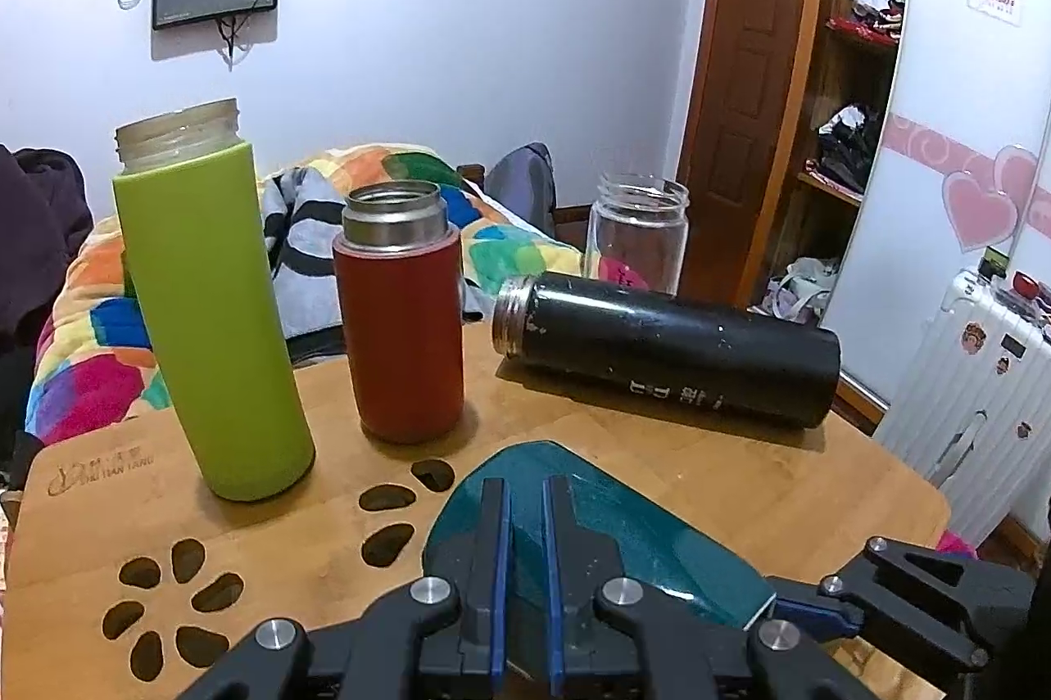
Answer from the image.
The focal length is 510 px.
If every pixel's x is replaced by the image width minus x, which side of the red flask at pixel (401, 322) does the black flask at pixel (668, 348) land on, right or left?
Left
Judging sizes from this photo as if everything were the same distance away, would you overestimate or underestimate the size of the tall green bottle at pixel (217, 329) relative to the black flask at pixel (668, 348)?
Overestimate
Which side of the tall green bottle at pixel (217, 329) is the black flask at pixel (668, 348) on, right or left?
Right
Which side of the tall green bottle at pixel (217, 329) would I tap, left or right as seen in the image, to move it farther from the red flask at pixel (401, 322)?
Right
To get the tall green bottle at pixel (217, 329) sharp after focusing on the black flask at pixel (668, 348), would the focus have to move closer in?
Yes
